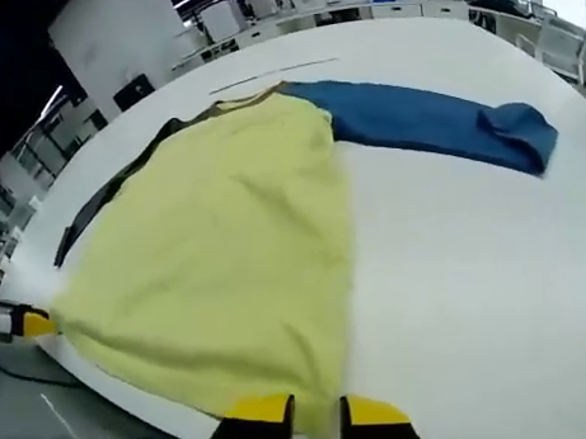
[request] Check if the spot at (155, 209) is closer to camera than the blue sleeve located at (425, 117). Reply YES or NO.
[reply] NO
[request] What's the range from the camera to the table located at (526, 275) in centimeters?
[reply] ~10.6 cm
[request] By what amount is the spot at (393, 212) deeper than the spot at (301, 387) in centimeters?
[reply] ~5.5 cm
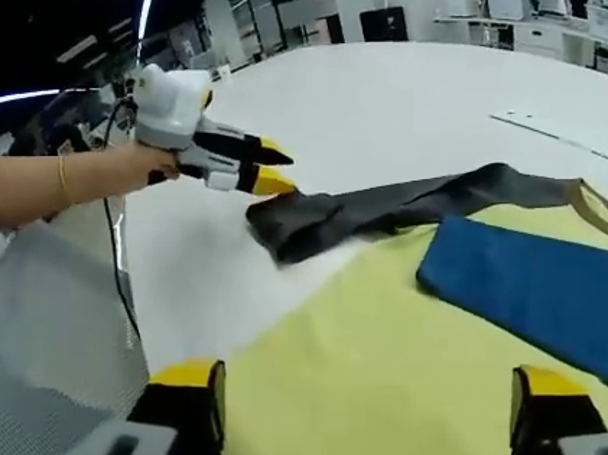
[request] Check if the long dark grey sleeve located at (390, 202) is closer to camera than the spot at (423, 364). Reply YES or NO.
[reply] NO
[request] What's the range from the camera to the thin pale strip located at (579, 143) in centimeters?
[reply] ~27.9 cm
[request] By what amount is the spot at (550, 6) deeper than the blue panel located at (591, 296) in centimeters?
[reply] ~171.9 cm
